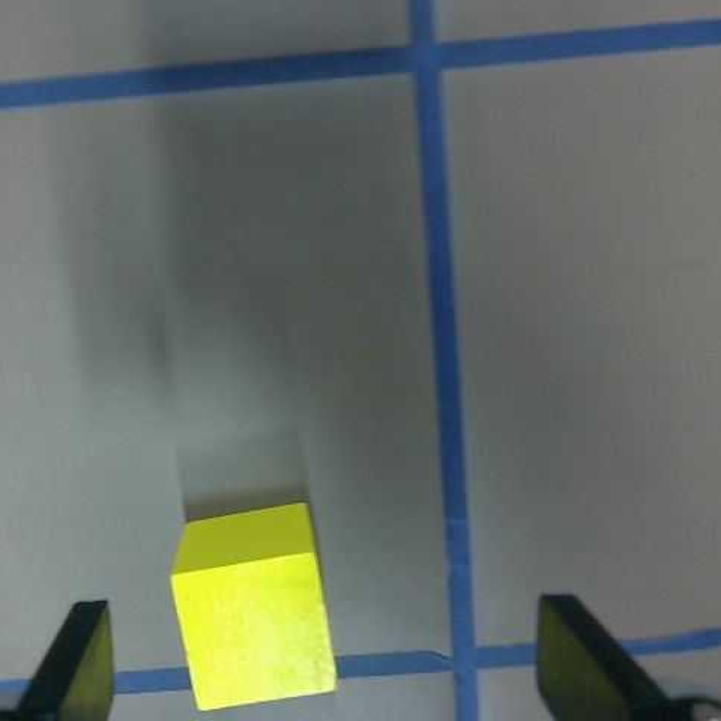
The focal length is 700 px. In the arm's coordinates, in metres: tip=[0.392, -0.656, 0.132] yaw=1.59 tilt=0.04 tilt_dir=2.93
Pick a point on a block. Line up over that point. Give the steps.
Block: pixel (247, 579)
Spot straight below the gripper: (296, 483)
Error right in the image ≈ -0.019 m
Error up in the image ≈ -0.022 m
Image right, in the arm's axes = (cos(yaw), sin(yaw)) = (cos(1.59), sin(1.59)) = (-0.019, 1.000)
Image up, in the arm's axes = (-sin(yaw), cos(yaw)) = (-1.000, -0.019)
Move = error right × image right + error up × image up = -0.019 × (-0.019, 1.000) + (-0.022) × (-1.000, -0.019) = (0.022, -0.019) m
Target = tip + move = (0.392, -0.656) + (0.022, -0.019) = (0.414, -0.675) m
Length of the move = √(0.022² + (-0.019)²) = 0.029 m
Lined up to begin with (within 0.02 m)? 0.029 ≥ 0.02, so no
